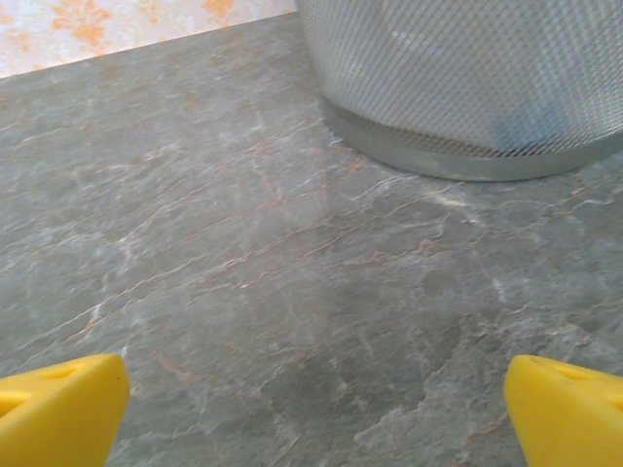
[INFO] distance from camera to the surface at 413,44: 17.1 cm.
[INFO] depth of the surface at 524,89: 16.6 cm.
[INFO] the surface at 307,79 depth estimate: 30.8 cm.
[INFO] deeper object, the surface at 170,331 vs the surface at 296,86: The surface at 296,86.
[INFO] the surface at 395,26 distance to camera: 16.9 cm.
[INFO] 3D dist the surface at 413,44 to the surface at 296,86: 14.9 cm.
